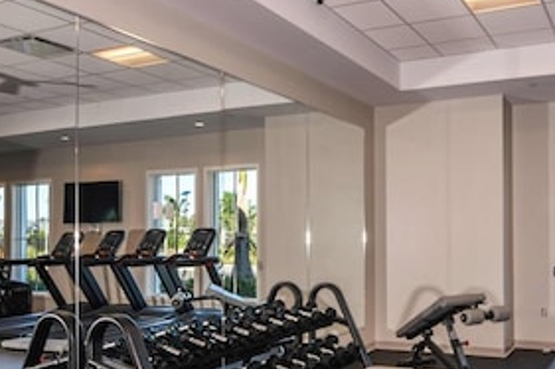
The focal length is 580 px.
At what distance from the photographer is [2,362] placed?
369 centimetres

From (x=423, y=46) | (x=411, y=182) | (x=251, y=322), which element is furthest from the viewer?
(x=411, y=182)

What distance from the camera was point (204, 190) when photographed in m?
5.30

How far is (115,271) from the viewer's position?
4.49 m

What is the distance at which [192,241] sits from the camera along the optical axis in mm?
5162

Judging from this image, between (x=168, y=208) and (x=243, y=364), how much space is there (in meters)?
1.42

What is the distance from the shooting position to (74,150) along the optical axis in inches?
162

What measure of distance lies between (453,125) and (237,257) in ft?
9.95

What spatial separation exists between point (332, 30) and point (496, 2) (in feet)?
4.71

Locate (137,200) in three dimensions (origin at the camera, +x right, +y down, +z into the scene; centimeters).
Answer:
(-101, 14, 469)

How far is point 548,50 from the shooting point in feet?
18.2

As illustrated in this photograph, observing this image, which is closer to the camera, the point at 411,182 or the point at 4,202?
the point at 4,202

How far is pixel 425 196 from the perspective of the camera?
6.88 m

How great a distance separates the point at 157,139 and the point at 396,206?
3268 mm

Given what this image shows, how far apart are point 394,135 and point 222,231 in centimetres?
284

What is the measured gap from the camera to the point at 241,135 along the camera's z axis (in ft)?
18.4

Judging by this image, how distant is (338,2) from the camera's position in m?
4.92

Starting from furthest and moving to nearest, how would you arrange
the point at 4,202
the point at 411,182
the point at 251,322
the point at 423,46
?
the point at 411,182 > the point at 423,46 > the point at 251,322 > the point at 4,202

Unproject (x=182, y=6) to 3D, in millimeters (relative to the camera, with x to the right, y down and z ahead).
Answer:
(-624, -1251, 4502)

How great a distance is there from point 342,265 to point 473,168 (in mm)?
1920

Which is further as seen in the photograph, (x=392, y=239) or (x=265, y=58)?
(x=392, y=239)

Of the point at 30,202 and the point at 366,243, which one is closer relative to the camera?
the point at 30,202

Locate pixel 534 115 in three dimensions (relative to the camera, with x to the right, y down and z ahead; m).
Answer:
(3.15, -0.86, 6.72)
